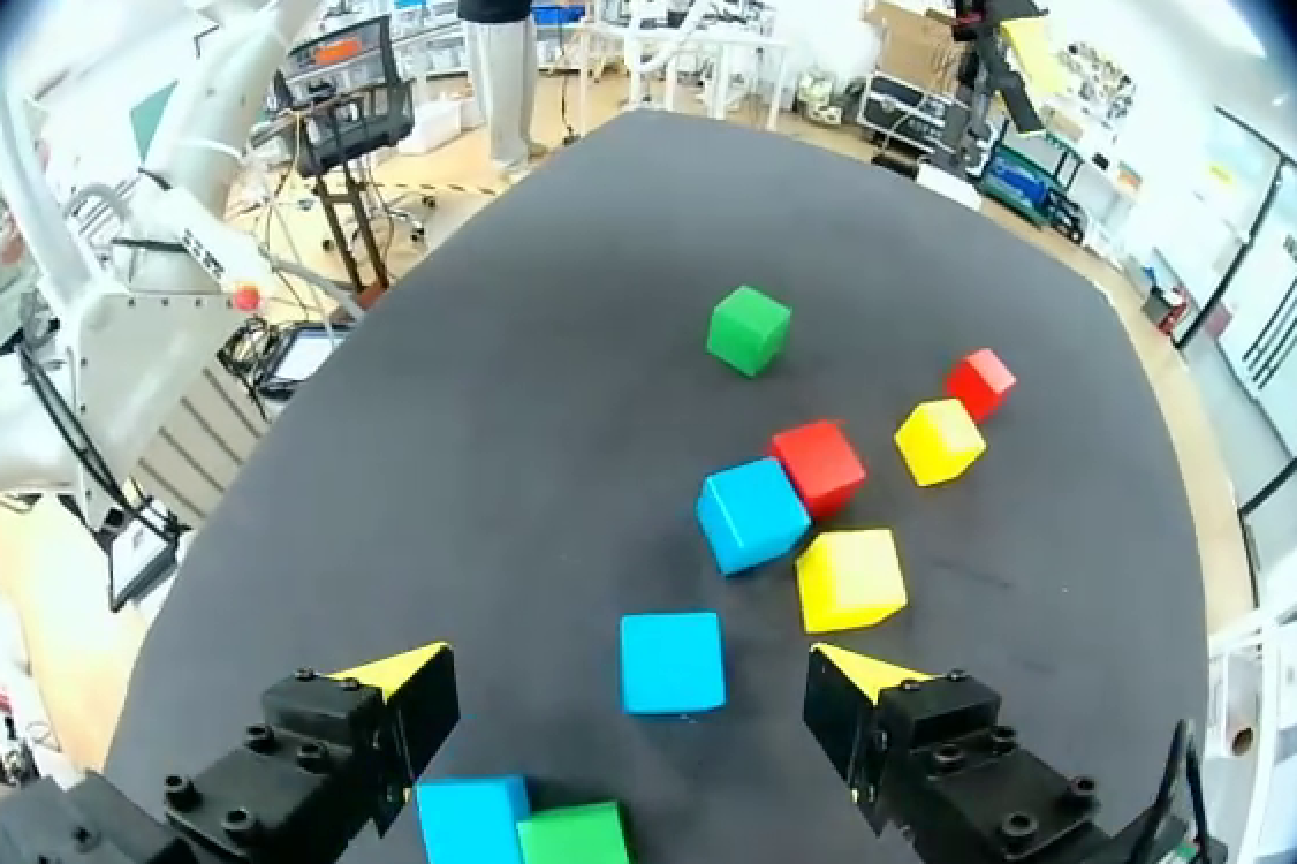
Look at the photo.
(1) I'm about to grab the blue cube located at (671, 669). How wide is it?
Solution: 1.2 in
(2) Need the closer of the blue cube located at (671, 669) and the red cube located at (814, 452) to the camera.
Solution: The blue cube
